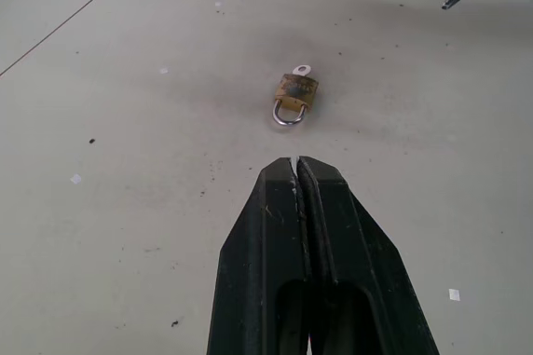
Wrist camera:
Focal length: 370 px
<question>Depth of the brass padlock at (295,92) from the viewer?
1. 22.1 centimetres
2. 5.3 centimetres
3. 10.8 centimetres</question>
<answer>1.</answer>
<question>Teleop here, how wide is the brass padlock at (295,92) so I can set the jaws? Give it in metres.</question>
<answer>0.022 metres</answer>
